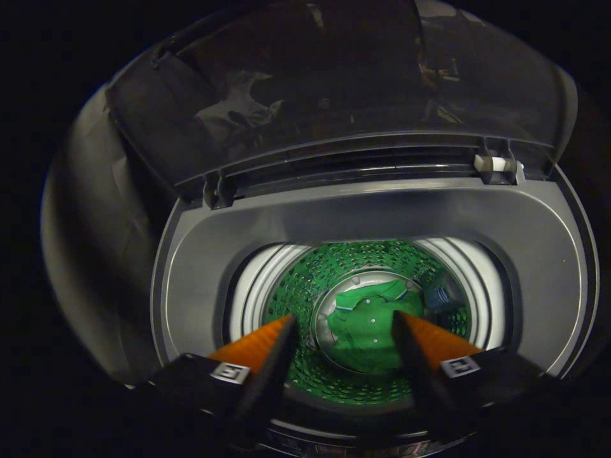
(1) Along the viewing direction, how far away is the surface at [359, 172]?
Solution: ~0.149 m
(2) Tell me the distance from the camera to the surface at [466, 141].
Solution: ~0.100 m
(3) Give me the depth of the surface at [383, 154].
Solution: ~0.139 m
(4) What distance is the surface at [207, 175] from the camera at?
Solution: ~0.182 m
(5) Less than 0.04 m from the camera: is that where the surface at [477, 141] is? Reply YES or NO.
Solution: NO
